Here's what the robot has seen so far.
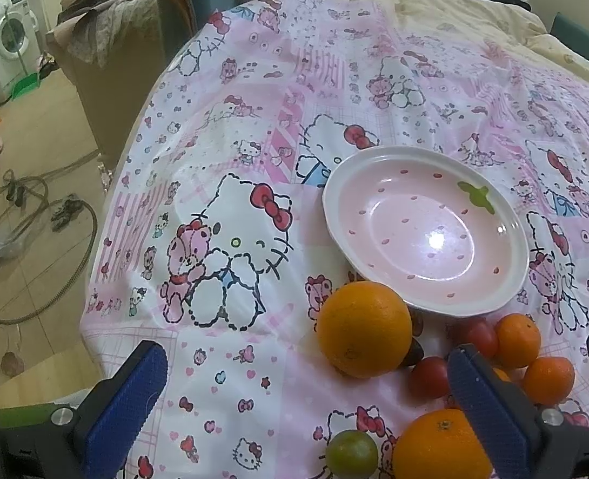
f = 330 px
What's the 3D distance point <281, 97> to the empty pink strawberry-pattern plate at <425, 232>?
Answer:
0.230 m
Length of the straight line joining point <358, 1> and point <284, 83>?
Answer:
Approximately 0.468 m.
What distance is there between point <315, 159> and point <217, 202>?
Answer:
My estimate is 0.110 m.
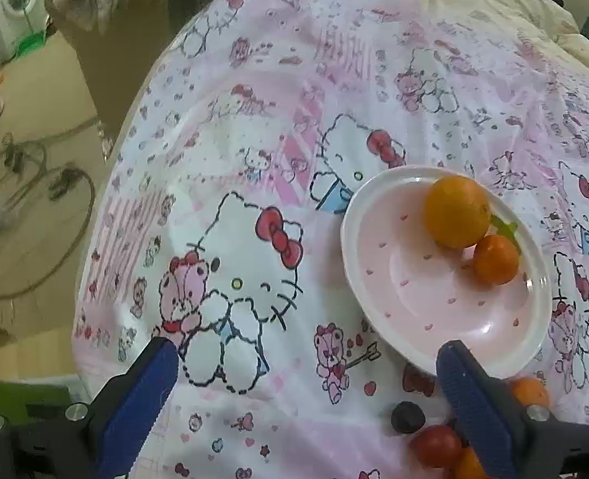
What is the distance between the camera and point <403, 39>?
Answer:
I'd say 0.419 m.
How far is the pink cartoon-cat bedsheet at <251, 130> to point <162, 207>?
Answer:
Around 0.101 m, point to point.
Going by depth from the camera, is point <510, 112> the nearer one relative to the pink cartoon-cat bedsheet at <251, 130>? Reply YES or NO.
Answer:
NO.
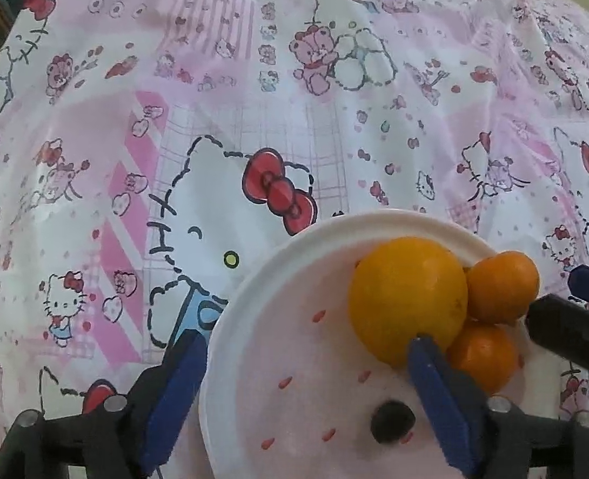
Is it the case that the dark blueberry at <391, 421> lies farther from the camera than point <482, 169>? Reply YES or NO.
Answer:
NO.
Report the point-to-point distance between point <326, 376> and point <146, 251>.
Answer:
Around 0.113 m.
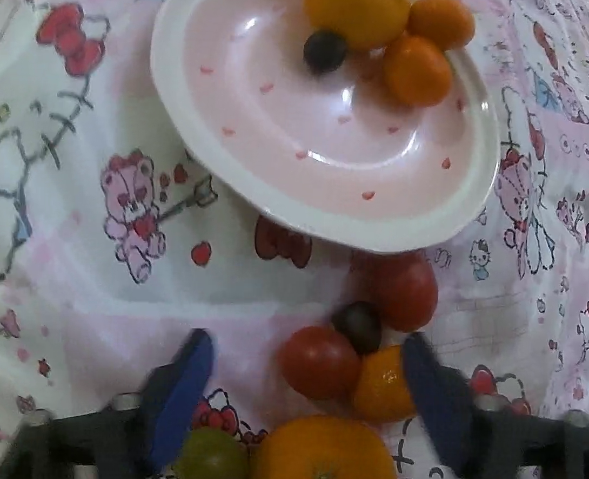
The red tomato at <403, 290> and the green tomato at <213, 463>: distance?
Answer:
That's roughly 0.105 m.
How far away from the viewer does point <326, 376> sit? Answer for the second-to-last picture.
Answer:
Somewhere near 0.161 m.
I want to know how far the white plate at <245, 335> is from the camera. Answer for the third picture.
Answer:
Roughly 0.149 m.
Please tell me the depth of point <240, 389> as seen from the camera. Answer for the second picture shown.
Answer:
It's roughly 0.180 m from the lens.
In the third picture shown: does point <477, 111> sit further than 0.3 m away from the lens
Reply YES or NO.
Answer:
NO.
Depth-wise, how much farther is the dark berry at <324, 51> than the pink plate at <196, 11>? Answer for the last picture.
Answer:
The dark berry at <324, 51> is farther by 0.022 m.
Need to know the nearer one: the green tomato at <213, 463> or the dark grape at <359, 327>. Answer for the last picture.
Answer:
The green tomato, I think.
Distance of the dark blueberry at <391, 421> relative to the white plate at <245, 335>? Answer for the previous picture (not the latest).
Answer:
I get 0.087 m.
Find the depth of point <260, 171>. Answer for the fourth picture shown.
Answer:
Maybe 0.135 m.
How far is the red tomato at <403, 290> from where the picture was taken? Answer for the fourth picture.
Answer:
It's about 0.137 m away.
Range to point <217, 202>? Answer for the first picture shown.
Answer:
About 0.269 m.
